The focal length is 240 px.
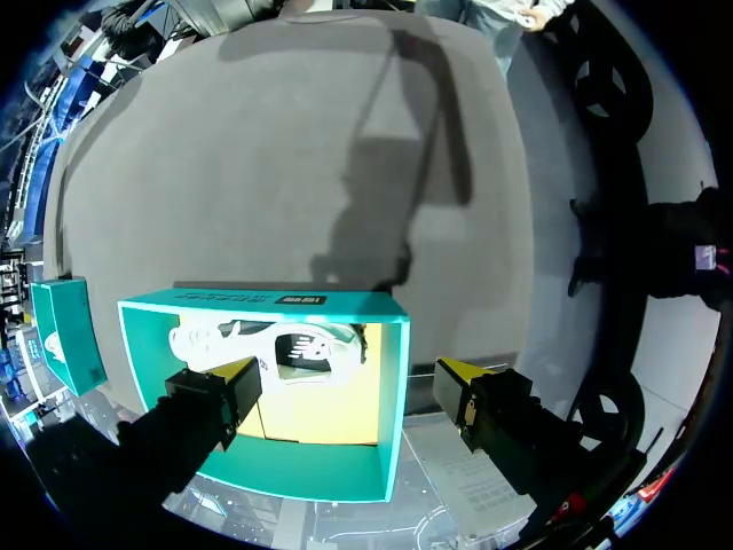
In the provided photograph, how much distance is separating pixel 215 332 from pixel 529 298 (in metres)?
0.505

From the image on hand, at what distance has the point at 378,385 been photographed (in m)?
0.359

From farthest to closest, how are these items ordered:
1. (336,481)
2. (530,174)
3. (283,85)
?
(530,174) → (283,85) → (336,481)

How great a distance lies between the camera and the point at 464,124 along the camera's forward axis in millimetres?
328

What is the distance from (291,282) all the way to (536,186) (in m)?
0.465

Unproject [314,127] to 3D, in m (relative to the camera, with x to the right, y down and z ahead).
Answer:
(-0.069, -0.227, 0.324)

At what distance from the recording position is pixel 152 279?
0.337 meters

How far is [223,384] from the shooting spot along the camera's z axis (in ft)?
0.225

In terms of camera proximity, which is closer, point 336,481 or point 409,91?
point 336,481

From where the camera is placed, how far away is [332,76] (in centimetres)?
31.4

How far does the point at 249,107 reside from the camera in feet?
1.034

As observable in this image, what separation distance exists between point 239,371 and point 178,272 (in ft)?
1.217

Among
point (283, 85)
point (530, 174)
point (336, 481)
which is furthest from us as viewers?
point (530, 174)

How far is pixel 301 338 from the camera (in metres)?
0.304

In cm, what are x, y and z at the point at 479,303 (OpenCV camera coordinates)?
(19.5, 4.6, 35.6)

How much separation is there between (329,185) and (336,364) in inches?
9.56

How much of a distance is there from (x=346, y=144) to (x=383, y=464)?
0.488 metres

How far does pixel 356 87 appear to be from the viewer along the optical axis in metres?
0.317

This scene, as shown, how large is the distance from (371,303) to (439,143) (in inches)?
10.71

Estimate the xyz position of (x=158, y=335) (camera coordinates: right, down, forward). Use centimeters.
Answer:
(-32.2, 9.8, 28.2)

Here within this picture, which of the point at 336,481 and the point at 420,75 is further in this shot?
the point at 420,75

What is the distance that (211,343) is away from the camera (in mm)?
266

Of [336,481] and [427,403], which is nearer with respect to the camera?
[336,481]
